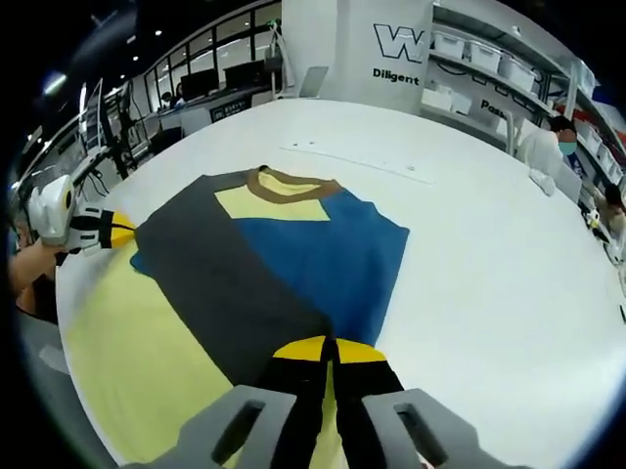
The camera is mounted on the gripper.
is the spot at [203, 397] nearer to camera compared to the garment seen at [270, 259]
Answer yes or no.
Yes
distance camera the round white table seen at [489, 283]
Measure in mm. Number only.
170
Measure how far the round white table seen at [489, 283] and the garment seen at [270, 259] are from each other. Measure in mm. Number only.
234
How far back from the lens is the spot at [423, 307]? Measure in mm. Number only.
159
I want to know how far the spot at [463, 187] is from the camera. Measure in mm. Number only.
298
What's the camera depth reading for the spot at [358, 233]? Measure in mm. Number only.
209
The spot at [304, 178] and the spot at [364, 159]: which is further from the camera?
spot at [364, 159]
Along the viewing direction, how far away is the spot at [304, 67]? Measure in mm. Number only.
1640
